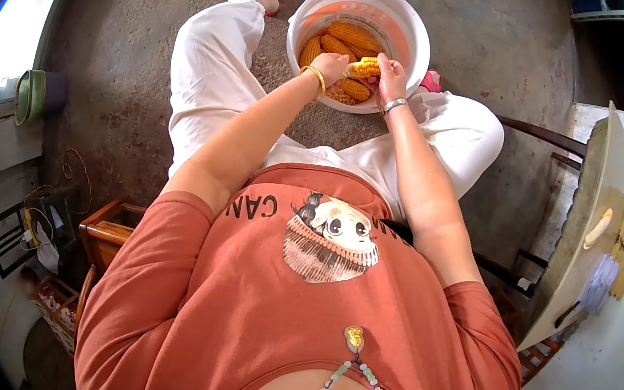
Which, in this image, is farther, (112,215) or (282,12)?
(112,215)

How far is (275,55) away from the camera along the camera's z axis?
71.3 centimetres

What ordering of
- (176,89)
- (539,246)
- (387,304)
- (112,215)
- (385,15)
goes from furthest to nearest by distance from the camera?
(539,246), (112,215), (385,15), (176,89), (387,304)

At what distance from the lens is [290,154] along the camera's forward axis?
1.191 ft

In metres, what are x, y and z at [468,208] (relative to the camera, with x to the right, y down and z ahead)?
(0.759, 0.068, 1.001)

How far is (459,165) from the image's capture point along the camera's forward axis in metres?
0.369

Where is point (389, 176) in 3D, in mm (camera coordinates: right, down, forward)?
(139, -34, 423)

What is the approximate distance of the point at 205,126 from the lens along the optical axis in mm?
373

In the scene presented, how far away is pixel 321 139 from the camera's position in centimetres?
82.9

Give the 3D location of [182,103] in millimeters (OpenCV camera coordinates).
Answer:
(-226, -157, 354)

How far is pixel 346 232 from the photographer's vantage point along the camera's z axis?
0.782 ft

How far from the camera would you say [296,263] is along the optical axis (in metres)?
0.195

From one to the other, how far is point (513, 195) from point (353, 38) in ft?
3.757

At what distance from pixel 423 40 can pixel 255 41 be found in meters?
0.420

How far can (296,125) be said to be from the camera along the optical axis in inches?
31.87

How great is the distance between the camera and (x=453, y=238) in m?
0.299

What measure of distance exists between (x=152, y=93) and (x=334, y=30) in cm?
67.9

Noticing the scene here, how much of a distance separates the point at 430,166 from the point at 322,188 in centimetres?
18.3

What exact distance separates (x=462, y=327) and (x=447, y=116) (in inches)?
15.17

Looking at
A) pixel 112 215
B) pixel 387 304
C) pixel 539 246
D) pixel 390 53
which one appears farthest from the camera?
pixel 539 246

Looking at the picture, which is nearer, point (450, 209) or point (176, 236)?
point (176, 236)

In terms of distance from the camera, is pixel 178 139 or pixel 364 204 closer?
pixel 364 204

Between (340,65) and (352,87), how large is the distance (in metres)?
0.315
